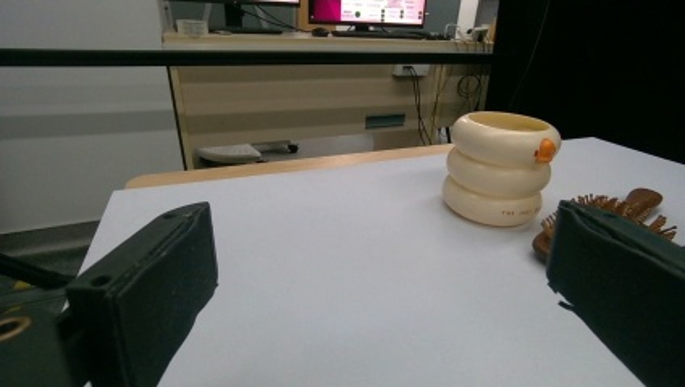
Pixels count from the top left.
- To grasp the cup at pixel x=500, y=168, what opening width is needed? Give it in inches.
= 4.1
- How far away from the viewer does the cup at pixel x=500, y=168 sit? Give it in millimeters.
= 352
